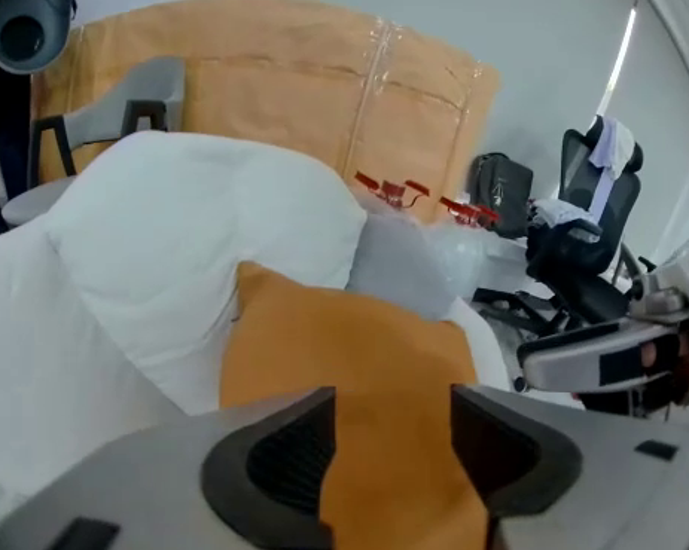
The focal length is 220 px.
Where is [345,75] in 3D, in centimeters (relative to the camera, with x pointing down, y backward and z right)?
(-59.8, -54.5, -2.5)

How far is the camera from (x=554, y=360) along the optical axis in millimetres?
95

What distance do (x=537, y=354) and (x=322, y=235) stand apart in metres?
0.314

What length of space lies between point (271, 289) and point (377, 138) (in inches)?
24.29

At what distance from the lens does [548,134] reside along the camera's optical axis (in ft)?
2.489

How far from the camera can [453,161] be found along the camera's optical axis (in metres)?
0.661

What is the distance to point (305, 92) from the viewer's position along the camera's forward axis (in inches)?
22.74

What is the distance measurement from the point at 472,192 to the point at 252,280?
1.036 m

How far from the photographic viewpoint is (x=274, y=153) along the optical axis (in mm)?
316

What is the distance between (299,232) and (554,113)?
142.4 cm

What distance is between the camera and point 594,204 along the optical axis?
565 mm

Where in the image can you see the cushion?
(345, 356)

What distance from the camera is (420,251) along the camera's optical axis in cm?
41.4

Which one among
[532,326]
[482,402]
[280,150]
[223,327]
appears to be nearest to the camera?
[482,402]

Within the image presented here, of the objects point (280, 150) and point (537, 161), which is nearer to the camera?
point (280, 150)

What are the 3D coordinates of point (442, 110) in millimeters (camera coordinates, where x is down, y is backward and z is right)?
(-542, -579, 294)

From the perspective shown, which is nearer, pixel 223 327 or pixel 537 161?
pixel 223 327

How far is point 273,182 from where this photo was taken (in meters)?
0.314
